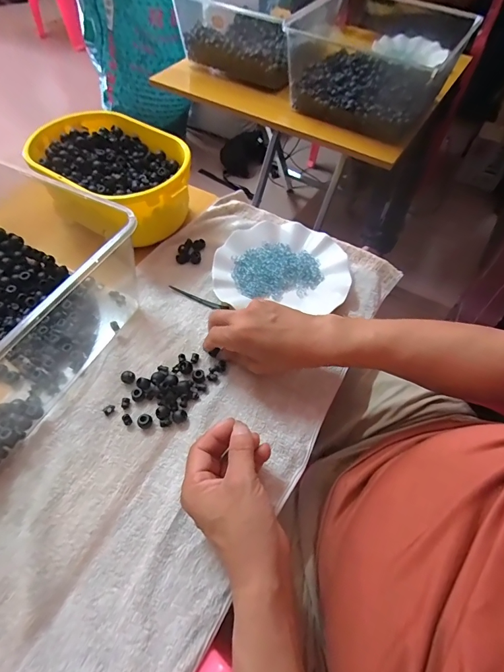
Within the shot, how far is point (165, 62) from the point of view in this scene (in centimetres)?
125.2

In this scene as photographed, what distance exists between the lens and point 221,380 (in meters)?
0.439

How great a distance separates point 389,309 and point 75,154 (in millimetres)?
965

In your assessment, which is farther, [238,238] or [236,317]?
[238,238]

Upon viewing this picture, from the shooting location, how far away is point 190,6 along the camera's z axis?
2.609ft

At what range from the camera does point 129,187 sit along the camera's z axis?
0.535m

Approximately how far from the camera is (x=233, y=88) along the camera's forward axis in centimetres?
87.0

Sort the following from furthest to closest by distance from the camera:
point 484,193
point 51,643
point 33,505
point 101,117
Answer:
point 484,193
point 101,117
point 33,505
point 51,643

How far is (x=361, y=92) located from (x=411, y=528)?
2.599ft

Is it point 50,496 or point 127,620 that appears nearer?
point 127,620

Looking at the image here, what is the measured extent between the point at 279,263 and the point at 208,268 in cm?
10.2

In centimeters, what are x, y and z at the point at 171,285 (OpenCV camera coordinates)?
(-11.1, -6.9, 51.2)

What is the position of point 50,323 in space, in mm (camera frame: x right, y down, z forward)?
(-250, -16, 463)

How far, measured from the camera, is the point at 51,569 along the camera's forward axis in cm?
33.0

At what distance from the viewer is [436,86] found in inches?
32.88

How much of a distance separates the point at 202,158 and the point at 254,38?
0.617m

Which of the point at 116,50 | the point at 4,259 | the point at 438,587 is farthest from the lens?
the point at 116,50

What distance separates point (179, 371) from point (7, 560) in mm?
232

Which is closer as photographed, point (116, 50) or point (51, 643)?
point (51, 643)

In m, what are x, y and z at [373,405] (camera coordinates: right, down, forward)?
(0.157, 0.090, 0.485)

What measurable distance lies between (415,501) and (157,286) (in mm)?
389

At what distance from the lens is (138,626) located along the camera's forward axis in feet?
1.014

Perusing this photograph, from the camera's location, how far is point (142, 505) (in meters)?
0.364
